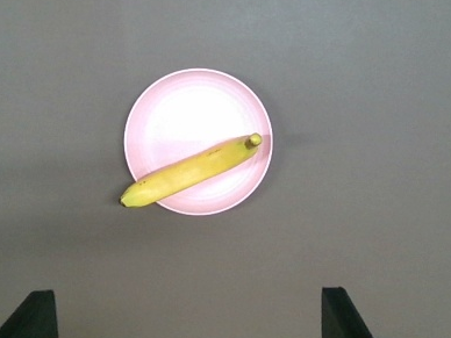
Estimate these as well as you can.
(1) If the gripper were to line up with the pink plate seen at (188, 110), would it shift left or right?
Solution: My answer: left.
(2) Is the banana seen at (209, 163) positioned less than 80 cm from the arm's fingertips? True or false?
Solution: true
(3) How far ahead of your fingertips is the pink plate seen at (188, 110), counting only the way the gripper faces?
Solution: I'd say 17.6 in.
